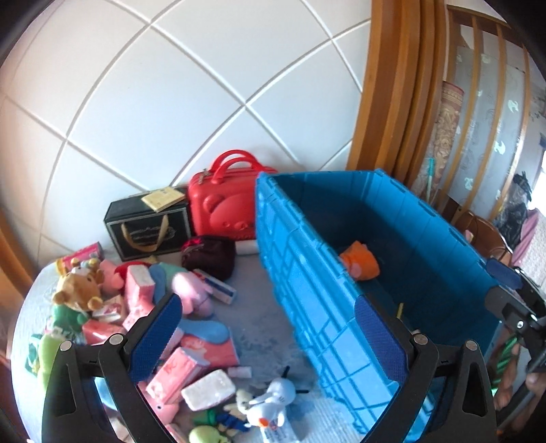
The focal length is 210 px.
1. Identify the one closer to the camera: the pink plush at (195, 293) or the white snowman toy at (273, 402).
the white snowman toy
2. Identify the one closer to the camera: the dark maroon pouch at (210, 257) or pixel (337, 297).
pixel (337, 297)
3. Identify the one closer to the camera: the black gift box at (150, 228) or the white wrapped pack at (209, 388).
the white wrapped pack
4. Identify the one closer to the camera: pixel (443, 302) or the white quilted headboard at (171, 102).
pixel (443, 302)
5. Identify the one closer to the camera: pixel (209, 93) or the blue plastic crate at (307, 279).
the blue plastic crate at (307, 279)
